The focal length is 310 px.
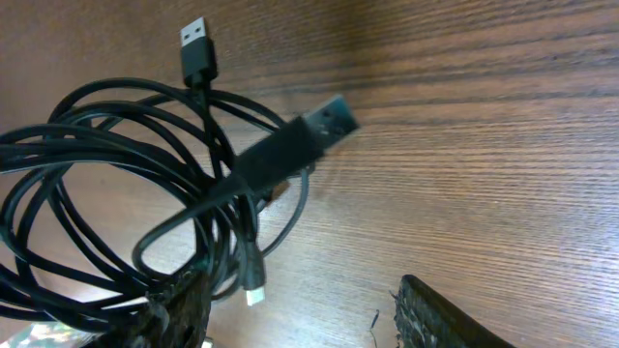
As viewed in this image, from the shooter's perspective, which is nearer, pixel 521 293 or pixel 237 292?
pixel 521 293

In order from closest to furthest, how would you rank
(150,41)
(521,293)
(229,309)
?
(521,293) < (150,41) < (229,309)

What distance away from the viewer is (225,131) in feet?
0.697

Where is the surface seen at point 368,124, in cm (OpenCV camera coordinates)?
(3.1, -2.5, 15.7)

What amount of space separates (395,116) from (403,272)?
9.4 centimetres

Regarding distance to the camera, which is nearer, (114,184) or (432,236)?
(432,236)

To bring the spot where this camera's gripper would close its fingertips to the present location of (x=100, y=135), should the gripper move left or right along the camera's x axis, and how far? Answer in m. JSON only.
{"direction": "left", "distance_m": 0.067}

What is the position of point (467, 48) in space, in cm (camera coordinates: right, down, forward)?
(6.3, -4.9, 12.3)

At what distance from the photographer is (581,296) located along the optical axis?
5.46 inches

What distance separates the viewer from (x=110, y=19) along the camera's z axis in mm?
226

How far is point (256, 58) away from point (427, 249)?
0.464 ft

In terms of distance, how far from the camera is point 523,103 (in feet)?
0.396

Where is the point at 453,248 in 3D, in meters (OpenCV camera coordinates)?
(0.076, 0.039, 0.162)

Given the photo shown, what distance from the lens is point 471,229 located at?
0.152 m

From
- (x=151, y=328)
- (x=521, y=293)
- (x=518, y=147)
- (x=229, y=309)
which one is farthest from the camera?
(x=229, y=309)

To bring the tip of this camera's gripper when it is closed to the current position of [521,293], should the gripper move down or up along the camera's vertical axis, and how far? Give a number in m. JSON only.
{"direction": "down", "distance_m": 0.024}

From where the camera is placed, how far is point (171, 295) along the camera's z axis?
0.074 metres

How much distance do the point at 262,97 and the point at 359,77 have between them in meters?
0.062

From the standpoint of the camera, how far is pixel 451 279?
17.0 centimetres

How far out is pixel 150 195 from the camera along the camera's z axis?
0.304m

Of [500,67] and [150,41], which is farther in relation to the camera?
[150,41]

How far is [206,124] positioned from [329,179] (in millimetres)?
85

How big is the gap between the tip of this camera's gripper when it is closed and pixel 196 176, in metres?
0.056

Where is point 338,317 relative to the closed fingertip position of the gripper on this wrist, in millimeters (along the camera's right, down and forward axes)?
(24, 73, 139)

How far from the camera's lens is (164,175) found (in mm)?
109

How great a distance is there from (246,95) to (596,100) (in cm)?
16.2

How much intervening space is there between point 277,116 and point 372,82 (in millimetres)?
57
